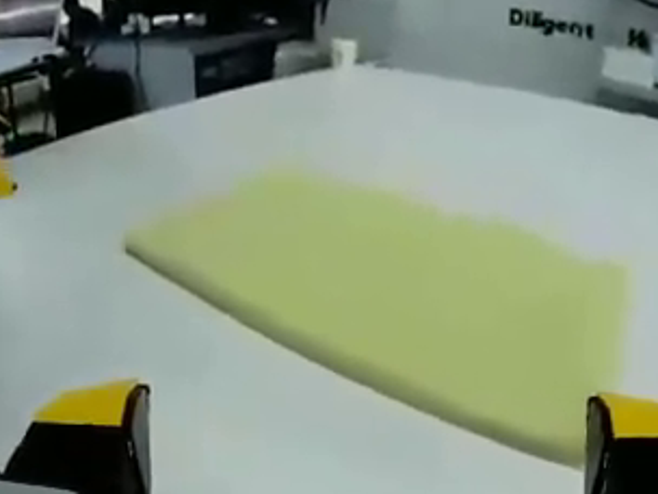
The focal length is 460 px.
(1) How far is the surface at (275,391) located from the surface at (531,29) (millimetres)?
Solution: 2727
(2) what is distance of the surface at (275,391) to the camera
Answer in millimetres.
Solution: 247
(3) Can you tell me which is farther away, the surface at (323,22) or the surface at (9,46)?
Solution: surface at (323,22)
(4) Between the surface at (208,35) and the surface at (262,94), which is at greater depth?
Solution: surface at (208,35)
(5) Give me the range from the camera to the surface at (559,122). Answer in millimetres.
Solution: 783
